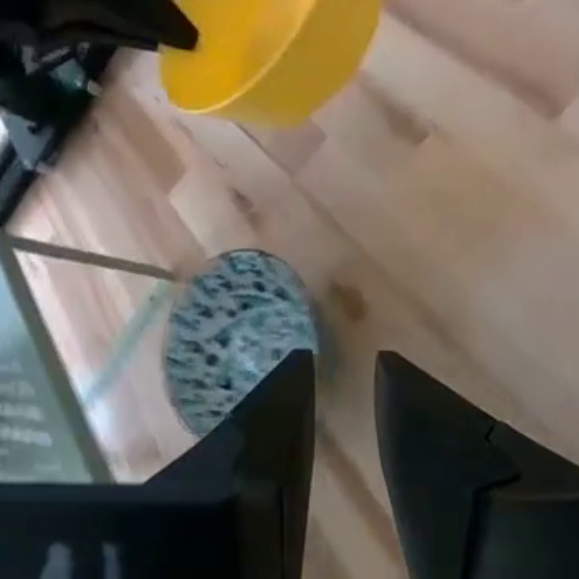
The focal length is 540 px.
Q1. Starting from the current fingertip position, how should the arm move in the gripper frame to reach the yellow bowl at (311, 23)?
A1. left 0.3 inches, up 3.2 inches and forward 5.1 inches

Q2. Should the end effector go left or right so it's aligned with the white blue-green-patterned ceramic mini bowl at (242, 313)?
A2. left

Q3. What's the approach-axis offset to the white blue-green-patterned ceramic mini bowl at (242, 313) from the fingertips?
A3. 10.1 inches

